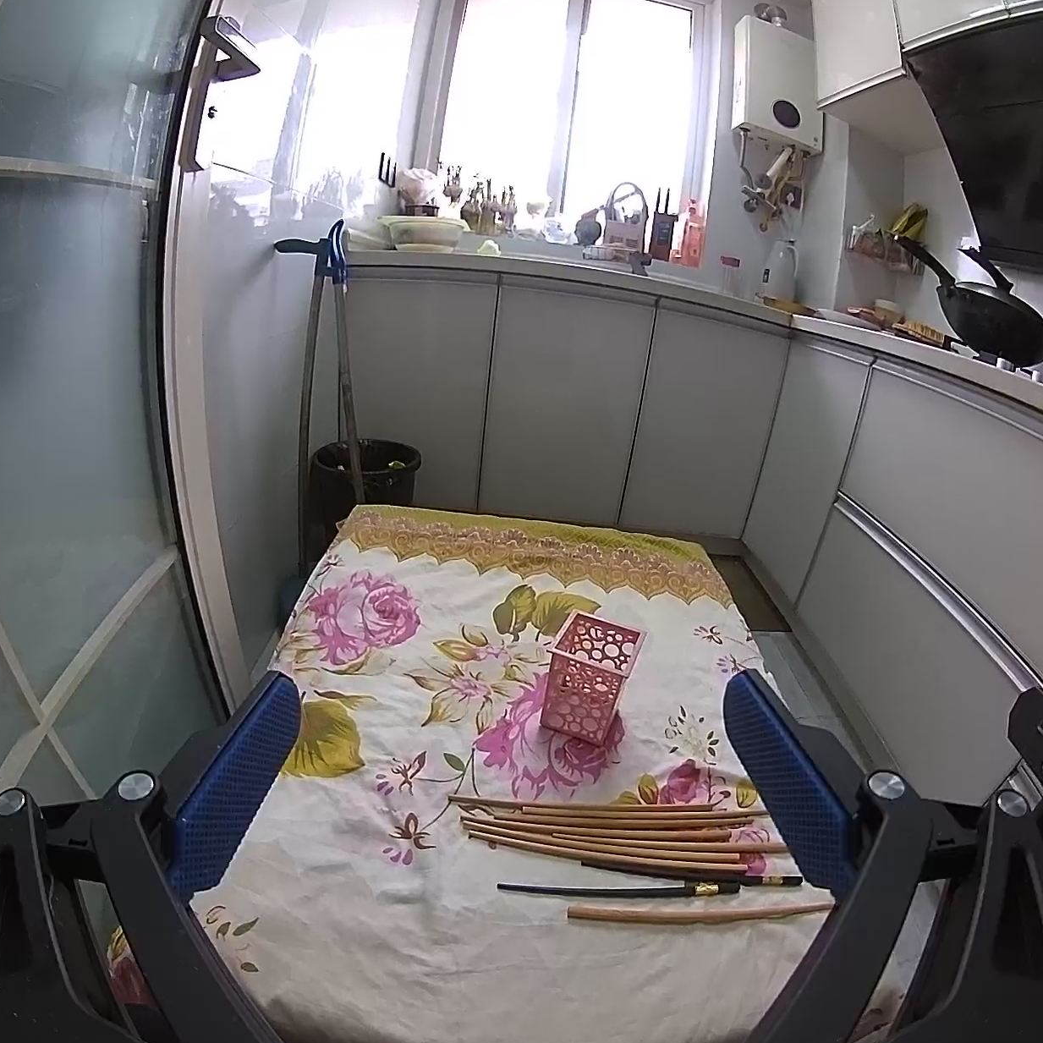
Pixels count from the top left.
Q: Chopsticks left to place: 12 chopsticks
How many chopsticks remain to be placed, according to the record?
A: According to the record, 12 chopsticks remain to be placed.
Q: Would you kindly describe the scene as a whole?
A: The photograph shows a kitchen with grey cabinets, a bright window and a table covered with a floral cloth. A pink perforated container stands on the table, with several wooden and black chopsticks lying in front of it. The blue and black jaws of a gripper frame the view on either side.
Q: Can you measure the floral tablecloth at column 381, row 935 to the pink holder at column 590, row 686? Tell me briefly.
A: Roughly 28.4 cm in a straight line.
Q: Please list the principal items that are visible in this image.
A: The visible items include chopsticks, a pink perforated container, a floral tablecloth, a black waste bin, long-handled tools, grey cabinets, a dark pan, a wall-mounted water heater and a gripper.
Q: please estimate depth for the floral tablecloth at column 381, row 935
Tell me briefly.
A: Maybe 28.0 cm.
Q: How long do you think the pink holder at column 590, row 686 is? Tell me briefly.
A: Around 12.3 cm, longest side.
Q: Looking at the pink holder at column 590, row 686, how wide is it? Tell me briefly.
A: roughly 7.1 cm
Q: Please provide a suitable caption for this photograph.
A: A two-jawed gripper faces a cloth-covered table holding chopsticks and a pink openwork container in a kitchen.
